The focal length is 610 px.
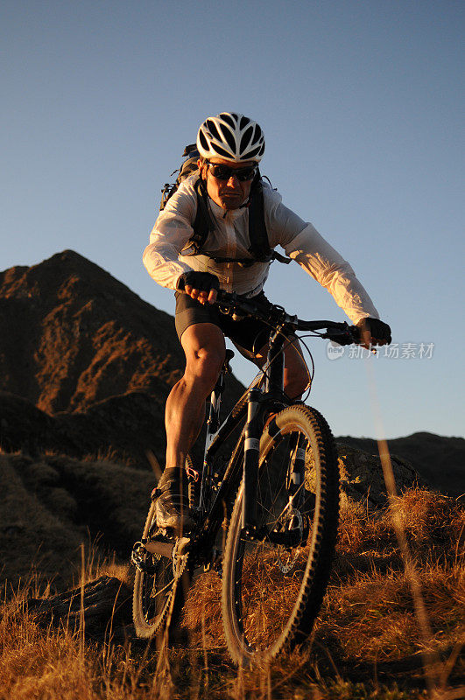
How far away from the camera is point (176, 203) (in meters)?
3.86

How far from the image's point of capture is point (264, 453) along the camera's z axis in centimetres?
318

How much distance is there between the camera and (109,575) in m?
5.77

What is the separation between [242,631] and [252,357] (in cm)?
184

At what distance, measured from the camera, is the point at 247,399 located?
3305 mm

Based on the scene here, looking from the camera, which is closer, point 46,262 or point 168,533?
point 168,533

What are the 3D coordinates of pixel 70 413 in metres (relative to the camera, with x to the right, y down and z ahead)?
(-10.20, 4.00, 38.59)

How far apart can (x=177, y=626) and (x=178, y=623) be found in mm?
107

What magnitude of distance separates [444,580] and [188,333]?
1.98 meters

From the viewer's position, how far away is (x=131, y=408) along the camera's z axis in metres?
41.3

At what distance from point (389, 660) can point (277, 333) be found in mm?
1593

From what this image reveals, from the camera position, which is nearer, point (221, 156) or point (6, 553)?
point (221, 156)

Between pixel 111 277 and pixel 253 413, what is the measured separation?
5682 centimetres

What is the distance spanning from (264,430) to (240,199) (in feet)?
5.00

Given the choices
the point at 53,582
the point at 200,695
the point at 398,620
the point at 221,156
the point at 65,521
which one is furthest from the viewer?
the point at 65,521

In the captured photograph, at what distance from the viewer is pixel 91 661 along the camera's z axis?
280 centimetres

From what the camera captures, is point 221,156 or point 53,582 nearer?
point 221,156

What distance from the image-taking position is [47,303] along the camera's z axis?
5334 cm

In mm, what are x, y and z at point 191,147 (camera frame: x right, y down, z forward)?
(-313, -1543, 4668)

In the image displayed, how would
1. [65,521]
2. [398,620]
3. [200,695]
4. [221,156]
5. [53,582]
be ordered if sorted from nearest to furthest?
[200,695]
[398,620]
[221,156]
[53,582]
[65,521]

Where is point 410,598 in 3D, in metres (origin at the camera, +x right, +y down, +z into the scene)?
(0.92, 1.28, 3.16)

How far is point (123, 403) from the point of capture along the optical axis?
41375 mm

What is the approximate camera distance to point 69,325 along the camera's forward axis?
50562 millimetres
